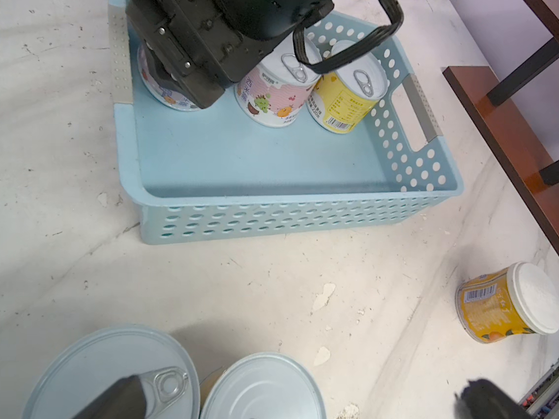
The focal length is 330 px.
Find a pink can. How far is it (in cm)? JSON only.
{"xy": [274, 90], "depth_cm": 31.6}
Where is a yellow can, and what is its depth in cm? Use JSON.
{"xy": [510, 301], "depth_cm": 31.7}
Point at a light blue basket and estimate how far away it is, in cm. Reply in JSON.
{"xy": [218, 176], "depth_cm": 30.2}
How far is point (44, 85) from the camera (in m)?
0.267
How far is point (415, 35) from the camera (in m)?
0.613
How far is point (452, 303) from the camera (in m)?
0.371
